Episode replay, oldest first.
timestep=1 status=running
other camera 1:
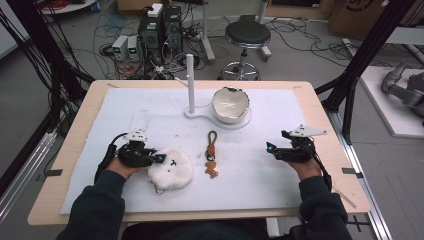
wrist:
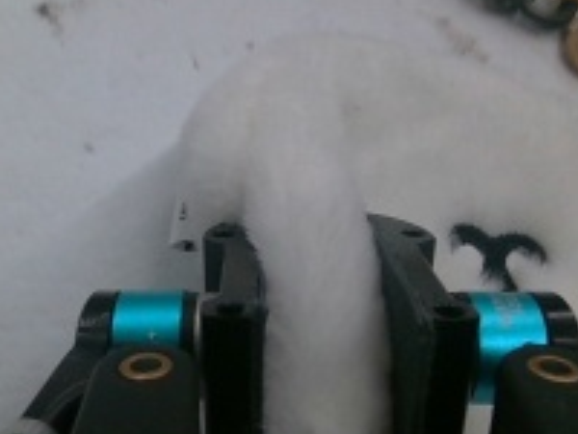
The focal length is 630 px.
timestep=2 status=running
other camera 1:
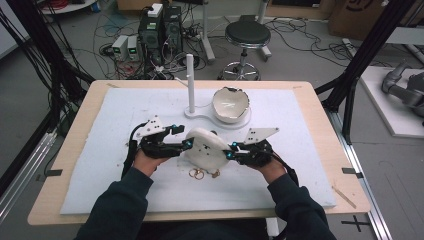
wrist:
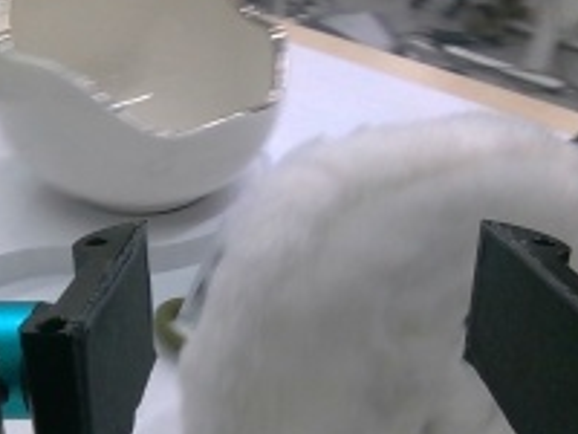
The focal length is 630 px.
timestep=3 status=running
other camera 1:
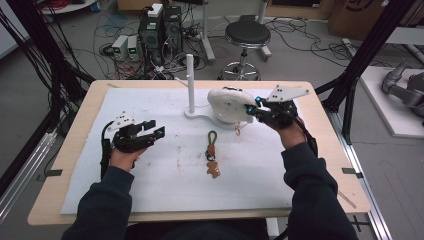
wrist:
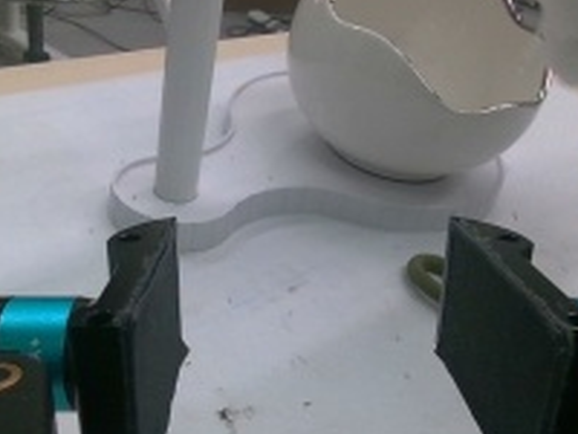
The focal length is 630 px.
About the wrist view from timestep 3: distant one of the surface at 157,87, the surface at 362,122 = surface at 157,87
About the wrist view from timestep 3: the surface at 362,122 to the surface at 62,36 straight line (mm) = 1969
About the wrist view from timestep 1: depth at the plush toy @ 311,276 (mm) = 93
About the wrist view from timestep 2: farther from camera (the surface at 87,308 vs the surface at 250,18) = surface at 250,18
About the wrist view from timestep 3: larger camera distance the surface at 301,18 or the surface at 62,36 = surface at 62,36
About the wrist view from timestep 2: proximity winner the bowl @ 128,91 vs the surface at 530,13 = bowl @ 128,91
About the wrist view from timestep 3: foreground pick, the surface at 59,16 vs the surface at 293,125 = surface at 293,125
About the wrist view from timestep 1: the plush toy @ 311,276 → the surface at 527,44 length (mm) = 144
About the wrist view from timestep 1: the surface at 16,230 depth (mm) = 124
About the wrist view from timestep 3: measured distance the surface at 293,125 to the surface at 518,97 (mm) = 123
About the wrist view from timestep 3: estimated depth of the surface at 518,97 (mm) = 344
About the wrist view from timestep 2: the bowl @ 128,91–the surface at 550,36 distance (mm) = 2802
